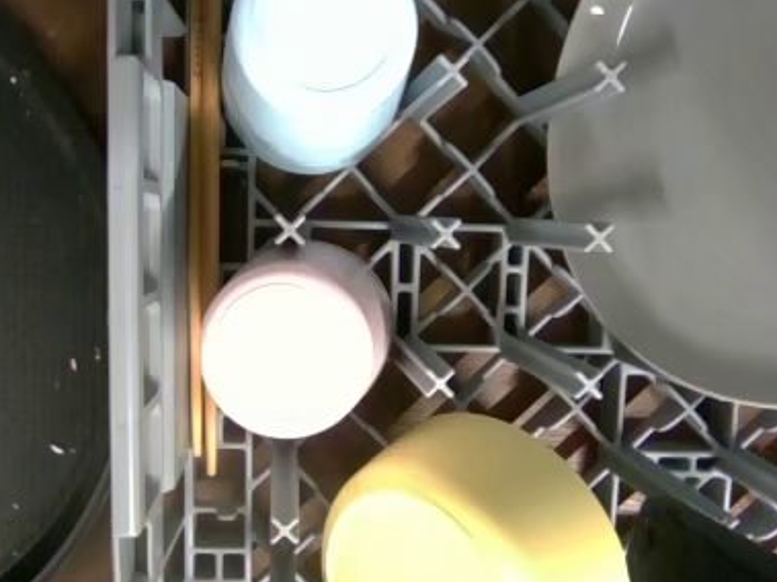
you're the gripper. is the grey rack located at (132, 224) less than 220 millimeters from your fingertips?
Yep.
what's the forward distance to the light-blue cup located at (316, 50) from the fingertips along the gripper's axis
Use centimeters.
~14.0 centimeters.
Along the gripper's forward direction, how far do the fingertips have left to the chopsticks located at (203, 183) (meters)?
~0.208 meters.
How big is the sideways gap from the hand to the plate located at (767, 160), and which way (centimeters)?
Right 15.8 centimeters.
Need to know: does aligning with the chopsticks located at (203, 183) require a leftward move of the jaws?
Yep.
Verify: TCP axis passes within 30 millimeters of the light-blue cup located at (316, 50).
Nope.
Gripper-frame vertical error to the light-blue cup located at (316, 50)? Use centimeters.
Up 5.2 centimeters.
